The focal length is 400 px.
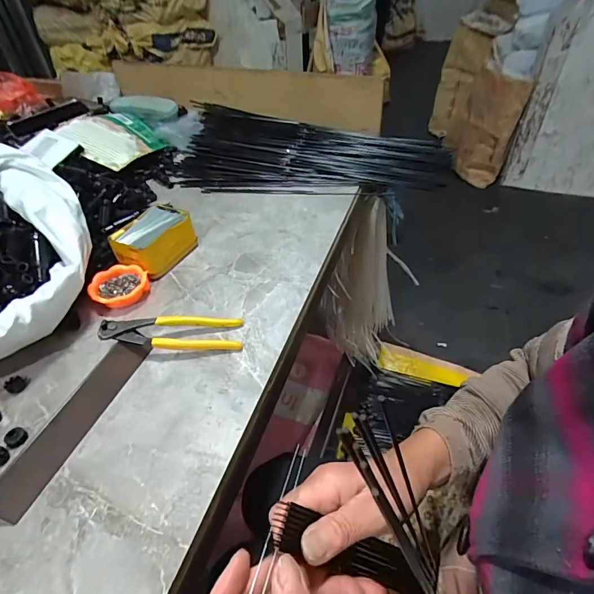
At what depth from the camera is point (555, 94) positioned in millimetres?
1875

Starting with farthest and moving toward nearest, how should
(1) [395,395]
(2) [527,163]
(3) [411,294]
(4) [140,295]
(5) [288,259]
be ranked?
(2) [527,163], (3) [411,294], (1) [395,395], (5) [288,259], (4) [140,295]

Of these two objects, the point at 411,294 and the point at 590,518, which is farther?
the point at 411,294

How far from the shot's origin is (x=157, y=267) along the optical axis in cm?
60.0

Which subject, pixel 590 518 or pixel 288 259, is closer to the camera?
pixel 590 518

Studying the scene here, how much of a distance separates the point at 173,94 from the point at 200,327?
33.65 inches

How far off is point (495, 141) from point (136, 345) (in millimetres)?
2210

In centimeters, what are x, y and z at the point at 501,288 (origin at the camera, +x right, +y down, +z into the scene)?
(88.1, -3.8, 170.4)

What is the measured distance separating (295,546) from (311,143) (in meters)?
0.782

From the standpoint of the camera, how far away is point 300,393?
4.314 ft

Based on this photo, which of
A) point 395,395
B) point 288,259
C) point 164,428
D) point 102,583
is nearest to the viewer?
point 102,583

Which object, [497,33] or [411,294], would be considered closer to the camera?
[411,294]

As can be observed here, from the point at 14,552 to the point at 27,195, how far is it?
442 mm

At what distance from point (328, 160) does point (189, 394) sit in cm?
58.4

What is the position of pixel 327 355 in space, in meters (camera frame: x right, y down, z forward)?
(0.111, 0.212, 1.434)

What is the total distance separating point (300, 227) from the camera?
683mm

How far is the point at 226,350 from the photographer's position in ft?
1.594

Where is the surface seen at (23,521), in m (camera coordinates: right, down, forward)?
(-0.246, 0.202, 0.357)

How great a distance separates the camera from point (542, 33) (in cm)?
182.8

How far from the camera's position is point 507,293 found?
1656 millimetres

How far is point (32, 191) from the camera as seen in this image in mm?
559

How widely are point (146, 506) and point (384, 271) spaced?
0.916 metres

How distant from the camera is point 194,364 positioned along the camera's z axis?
476 millimetres
